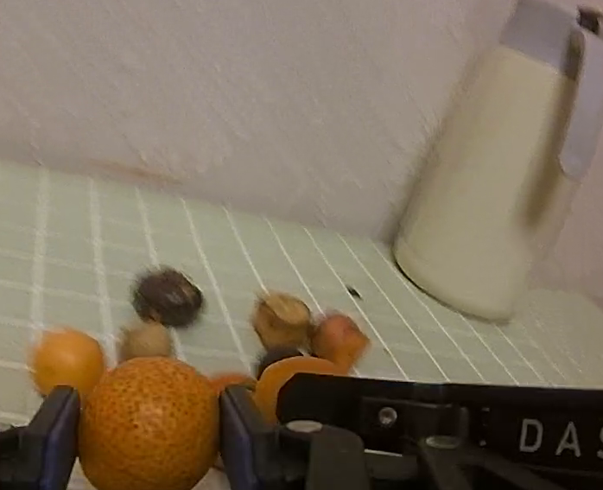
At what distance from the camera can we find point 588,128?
1.447 ft

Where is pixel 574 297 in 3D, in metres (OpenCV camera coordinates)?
(0.336, 0.062, 0.736)

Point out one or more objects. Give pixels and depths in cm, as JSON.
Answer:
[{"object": "large dimpled orange", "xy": [149, 433], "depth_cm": 13.2}, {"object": "grey handle", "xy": [587, 108], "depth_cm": 43.8}]

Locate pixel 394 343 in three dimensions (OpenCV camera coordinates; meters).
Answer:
(0.066, 0.067, 0.443)

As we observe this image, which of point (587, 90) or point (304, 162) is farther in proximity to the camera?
point (304, 162)

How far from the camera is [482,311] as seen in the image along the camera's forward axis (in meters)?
0.541

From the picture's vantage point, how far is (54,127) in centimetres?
48.8

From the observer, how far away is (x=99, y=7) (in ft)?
1.504

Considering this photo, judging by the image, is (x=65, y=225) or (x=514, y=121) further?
(x=514, y=121)

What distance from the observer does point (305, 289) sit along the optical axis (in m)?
0.463

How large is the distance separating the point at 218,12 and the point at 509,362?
0.361 m

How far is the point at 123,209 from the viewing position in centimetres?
45.8

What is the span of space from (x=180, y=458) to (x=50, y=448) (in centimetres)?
3.3

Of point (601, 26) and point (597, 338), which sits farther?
point (597, 338)

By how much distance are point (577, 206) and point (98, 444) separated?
710 mm

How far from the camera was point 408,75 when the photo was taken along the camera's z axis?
57.8 centimetres

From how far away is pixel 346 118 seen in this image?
1.892 feet

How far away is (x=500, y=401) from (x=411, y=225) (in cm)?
46.2
